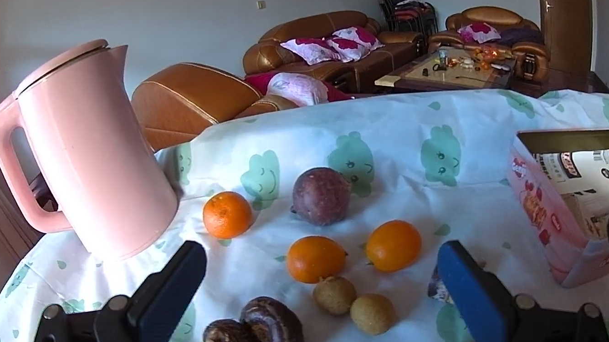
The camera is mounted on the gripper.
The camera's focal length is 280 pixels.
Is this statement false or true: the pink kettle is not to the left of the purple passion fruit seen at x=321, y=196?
false
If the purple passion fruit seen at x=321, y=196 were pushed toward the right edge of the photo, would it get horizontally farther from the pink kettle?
yes
